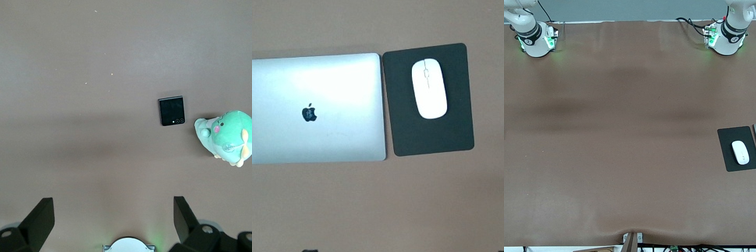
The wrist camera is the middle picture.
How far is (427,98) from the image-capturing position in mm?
583

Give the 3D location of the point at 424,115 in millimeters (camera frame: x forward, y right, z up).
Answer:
(593, 93, 20)

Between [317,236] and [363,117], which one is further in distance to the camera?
[317,236]

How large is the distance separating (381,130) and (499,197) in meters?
0.28

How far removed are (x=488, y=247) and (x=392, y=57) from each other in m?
0.44

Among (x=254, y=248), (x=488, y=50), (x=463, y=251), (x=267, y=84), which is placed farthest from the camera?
(x=254, y=248)

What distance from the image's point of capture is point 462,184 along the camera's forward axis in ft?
1.97

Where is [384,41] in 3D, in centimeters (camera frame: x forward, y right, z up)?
(60.6, 1.4, 16.2)

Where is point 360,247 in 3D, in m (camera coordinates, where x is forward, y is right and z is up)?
(0.658, -0.040, -0.268)

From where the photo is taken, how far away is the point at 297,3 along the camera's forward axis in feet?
2.08

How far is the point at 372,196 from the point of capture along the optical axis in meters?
0.64

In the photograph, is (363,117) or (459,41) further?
(363,117)

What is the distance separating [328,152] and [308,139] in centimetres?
4.9

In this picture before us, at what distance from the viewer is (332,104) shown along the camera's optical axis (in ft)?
2.08

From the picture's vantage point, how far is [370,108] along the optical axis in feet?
2.02

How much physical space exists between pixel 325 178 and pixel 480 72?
1.266 feet

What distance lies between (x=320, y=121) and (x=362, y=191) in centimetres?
16.9

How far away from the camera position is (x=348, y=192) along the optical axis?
0.65 meters

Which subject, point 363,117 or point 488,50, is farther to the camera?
point 363,117

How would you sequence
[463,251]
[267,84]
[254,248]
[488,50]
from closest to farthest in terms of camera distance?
[488,50], [463,251], [267,84], [254,248]

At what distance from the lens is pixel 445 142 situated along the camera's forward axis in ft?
1.97

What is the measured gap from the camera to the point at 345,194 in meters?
0.65

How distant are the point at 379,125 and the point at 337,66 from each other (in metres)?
0.14
